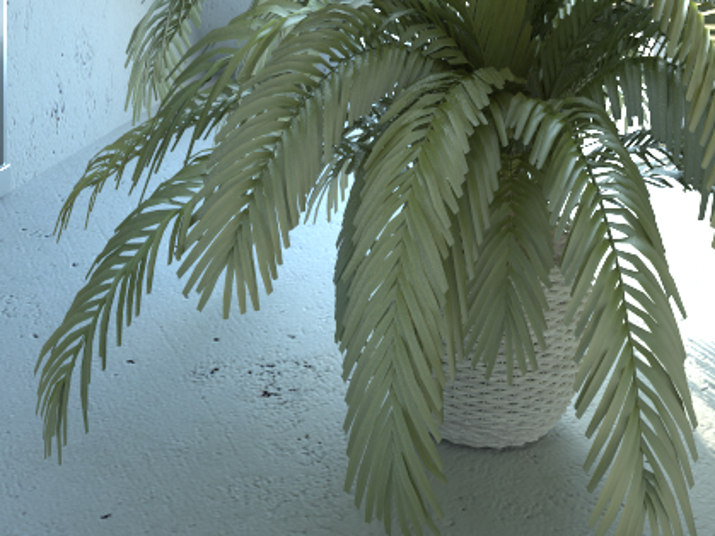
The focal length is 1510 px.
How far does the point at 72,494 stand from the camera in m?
1.88

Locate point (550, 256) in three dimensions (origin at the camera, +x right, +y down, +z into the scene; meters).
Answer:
(0.22, -0.01, 1.76)

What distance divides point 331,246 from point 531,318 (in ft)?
3.25

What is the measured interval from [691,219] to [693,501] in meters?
1.10

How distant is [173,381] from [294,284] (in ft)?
1.36

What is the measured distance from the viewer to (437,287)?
1598mm

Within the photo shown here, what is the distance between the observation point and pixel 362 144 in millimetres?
1869

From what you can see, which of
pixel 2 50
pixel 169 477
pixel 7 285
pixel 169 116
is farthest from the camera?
pixel 2 50

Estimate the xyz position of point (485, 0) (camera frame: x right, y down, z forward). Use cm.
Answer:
(16, -33, 183)

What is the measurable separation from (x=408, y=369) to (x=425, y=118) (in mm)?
283

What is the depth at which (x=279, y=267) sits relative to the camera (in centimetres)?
260

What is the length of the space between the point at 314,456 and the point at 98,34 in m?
1.38

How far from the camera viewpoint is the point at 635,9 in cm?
176

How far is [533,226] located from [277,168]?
1.04ft

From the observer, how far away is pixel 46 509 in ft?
6.03

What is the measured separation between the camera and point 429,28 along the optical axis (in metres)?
1.85

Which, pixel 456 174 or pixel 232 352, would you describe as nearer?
pixel 456 174

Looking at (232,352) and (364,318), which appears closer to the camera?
(364,318)

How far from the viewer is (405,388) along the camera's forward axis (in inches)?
63.5

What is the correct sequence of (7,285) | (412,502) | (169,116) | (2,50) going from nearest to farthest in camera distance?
(412,502) → (169,116) → (7,285) → (2,50)

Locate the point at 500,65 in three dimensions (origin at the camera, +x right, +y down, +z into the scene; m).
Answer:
(0.18, -0.26, 1.90)

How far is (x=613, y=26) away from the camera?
71.8 inches

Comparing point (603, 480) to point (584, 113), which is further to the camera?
point (603, 480)
